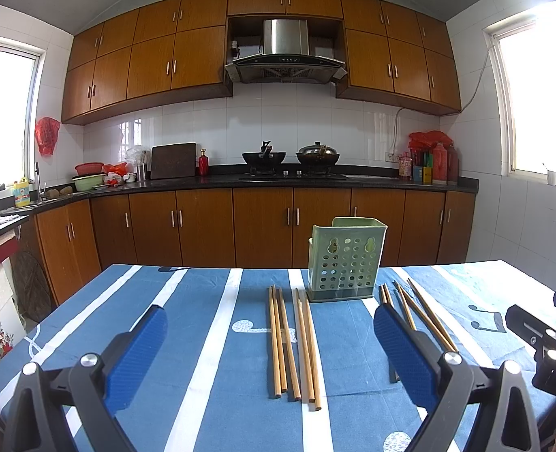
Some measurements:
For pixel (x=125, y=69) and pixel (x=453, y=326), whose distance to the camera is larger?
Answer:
Pixel (x=125, y=69)
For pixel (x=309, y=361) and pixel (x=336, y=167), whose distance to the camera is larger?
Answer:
Pixel (x=336, y=167)
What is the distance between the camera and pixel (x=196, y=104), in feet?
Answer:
~6.4 feet
